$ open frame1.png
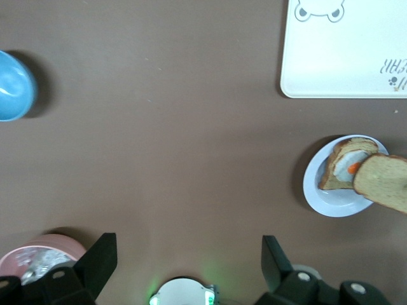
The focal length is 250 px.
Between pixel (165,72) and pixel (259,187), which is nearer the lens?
Pixel (165,72) is the nearer one.
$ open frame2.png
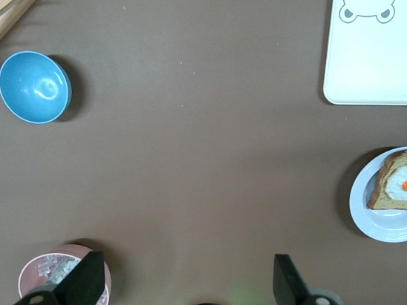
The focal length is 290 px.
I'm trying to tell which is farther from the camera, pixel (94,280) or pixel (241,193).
Pixel (241,193) is farther.
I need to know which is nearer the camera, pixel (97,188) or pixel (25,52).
The nearer one is pixel (25,52).
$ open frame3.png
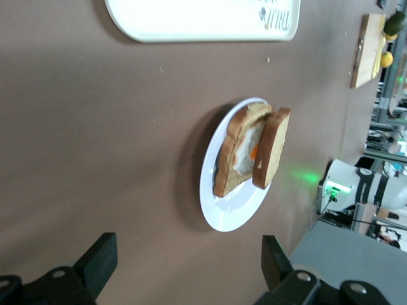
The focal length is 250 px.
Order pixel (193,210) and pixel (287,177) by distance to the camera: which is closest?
Pixel (193,210) is closest.
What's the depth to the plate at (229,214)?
That's 0.411 meters.
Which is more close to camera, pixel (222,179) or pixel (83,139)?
Looks like pixel (83,139).
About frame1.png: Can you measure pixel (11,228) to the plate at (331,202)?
Around 0.814 meters.
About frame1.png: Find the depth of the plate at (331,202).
0.631 meters from the camera.
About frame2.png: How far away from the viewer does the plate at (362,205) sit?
That's 0.618 meters.
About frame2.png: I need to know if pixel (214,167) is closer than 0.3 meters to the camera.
no
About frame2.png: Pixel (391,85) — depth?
Depth: 0.575 meters.
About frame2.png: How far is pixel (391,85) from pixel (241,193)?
I'd say 0.378 meters.
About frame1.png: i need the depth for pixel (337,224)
Around 0.684 meters.
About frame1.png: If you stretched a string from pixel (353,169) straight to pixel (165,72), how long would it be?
~0.486 meters
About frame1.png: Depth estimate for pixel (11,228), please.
Close to 0.614 meters.
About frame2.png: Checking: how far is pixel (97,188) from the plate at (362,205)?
I get 0.590 meters.
